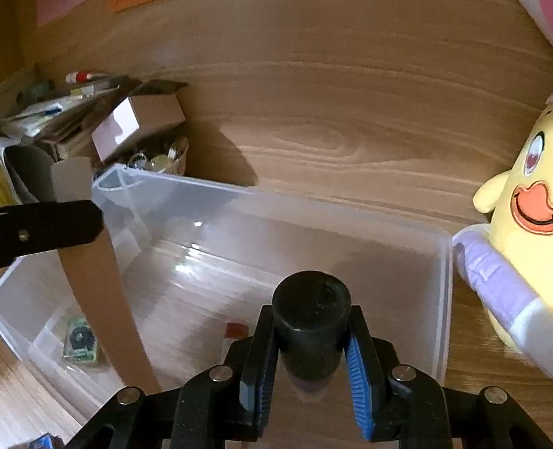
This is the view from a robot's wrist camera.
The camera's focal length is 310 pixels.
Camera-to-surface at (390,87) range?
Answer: 215 mm or so.
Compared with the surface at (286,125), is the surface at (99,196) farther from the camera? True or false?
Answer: false
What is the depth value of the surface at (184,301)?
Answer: Around 221 mm.
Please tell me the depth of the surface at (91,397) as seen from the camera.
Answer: About 161 mm.
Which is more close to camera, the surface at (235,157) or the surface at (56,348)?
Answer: Looks like the surface at (56,348).
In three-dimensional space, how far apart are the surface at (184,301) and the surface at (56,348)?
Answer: Close to 120 mm.
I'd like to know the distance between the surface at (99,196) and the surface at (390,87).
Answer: About 251 mm.
